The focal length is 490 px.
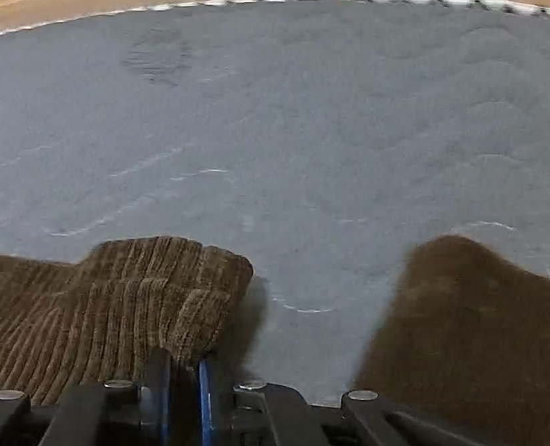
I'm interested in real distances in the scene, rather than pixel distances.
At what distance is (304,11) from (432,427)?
0.396 m

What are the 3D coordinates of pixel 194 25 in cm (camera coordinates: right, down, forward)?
(-7.0, -18.5, 43.8)

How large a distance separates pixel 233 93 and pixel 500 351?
9.68 inches

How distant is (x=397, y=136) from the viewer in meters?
0.271

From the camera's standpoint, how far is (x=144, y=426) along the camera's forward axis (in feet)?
0.288

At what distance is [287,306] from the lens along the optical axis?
0.203 metres

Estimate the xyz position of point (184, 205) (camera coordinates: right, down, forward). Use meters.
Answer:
(-0.047, -0.009, 0.260)

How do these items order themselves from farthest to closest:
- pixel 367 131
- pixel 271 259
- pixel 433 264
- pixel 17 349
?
pixel 367 131 → pixel 271 259 → pixel 433 264 → pixel 17 349

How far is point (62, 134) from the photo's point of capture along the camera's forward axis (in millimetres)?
344

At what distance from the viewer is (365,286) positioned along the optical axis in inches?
8.03

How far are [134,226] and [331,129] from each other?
123mm

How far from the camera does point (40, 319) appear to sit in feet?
0.559

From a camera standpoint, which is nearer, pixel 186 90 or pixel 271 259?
pixel 271 259

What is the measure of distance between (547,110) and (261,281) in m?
0.203

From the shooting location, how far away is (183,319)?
157 millimetres

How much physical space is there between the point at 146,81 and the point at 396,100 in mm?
196

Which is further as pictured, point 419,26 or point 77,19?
point 77,19

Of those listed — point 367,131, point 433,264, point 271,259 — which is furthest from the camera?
point 367,131

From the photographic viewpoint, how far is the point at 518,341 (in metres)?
0.157

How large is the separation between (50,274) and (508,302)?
7.28 inches

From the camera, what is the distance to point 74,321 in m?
0.163

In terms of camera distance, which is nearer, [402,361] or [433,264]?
[402,361]

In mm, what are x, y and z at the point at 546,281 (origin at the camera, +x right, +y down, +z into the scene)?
(108, 22, 176)
